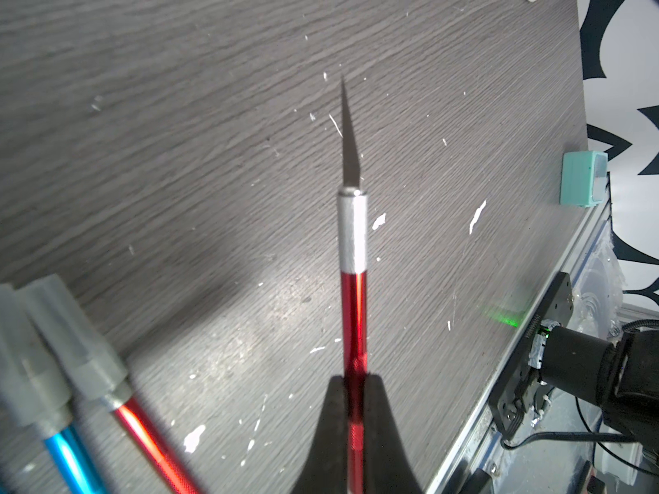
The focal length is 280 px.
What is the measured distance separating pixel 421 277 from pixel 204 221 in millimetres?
146

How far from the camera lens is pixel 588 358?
259mm

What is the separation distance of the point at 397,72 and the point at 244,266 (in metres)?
0.138

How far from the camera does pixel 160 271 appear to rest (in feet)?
0.372

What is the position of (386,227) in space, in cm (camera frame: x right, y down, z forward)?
(3.7, -1.2, 17.3)

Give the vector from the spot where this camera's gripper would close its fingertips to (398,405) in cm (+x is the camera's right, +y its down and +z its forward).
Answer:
(4.4, 6.0, 10.5)

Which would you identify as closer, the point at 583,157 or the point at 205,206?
the point at 205,206

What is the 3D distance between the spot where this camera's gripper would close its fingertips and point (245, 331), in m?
0.060

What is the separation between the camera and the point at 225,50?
114 mm

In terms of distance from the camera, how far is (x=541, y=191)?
0.292 metres

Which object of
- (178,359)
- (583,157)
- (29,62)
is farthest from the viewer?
(583,157)

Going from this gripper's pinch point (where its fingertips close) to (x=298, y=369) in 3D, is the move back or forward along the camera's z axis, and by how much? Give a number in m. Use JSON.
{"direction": "forward", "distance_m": 0.056}

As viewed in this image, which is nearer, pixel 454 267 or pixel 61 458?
pixel 61 458

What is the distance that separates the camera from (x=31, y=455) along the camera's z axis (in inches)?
4.04

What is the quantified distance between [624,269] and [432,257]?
555 millimetres

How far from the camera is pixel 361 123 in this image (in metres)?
0.153

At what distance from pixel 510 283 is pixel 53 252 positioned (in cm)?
33.3

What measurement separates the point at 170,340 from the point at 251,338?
0.108 feet

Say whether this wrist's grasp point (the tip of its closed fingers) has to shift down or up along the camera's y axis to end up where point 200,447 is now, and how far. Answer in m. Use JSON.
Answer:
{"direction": "down", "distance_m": 0.036}

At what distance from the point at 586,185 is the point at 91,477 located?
17.95 inches

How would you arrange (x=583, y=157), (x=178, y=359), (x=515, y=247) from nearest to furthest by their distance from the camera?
(x=178, y=359), (x=515, y=247), (x=583, y=157)

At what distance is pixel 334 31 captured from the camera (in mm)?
138

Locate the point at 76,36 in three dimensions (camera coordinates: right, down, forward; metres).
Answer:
(-0.081, -0.063, 0.093)

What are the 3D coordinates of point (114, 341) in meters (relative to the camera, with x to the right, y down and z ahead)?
(-0.079, 0.033, 0.110)

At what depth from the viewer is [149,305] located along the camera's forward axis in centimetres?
11.3

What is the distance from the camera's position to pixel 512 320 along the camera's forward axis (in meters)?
0.288

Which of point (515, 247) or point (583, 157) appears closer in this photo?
point (515, 247)
